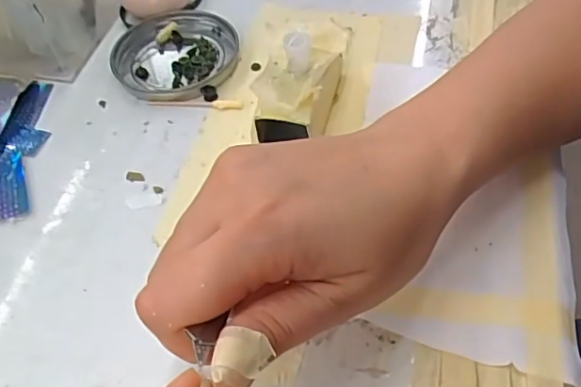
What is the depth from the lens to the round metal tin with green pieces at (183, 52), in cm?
34.6
